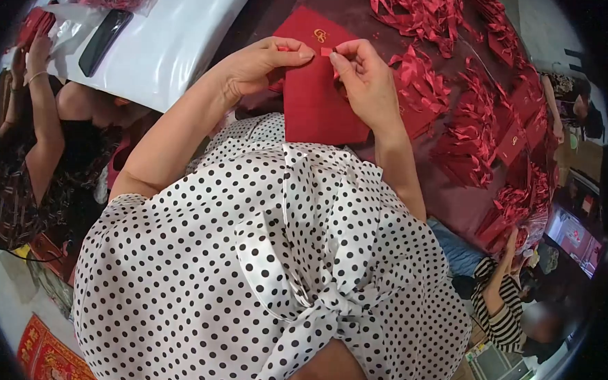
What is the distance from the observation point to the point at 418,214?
0.935 ft

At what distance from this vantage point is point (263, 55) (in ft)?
0.651

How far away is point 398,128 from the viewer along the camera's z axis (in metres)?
0.220

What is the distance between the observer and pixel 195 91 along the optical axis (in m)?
0.205

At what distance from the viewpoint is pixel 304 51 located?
218 millimetres

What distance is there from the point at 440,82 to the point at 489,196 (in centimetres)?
50.4

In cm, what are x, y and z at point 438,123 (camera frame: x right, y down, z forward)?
(34.9, -17.2, 44.3)

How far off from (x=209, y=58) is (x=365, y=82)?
265 millimetres

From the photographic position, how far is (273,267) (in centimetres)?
10.0

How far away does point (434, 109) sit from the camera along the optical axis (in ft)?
1.169

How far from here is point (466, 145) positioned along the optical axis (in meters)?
0.370

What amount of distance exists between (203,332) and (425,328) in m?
0.197

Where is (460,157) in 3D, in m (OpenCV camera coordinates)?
(0.370, -0.077, 0.391)

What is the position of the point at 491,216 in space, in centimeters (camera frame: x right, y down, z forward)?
(76.5, 10.3, 59.8)

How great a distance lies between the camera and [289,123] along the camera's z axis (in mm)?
274
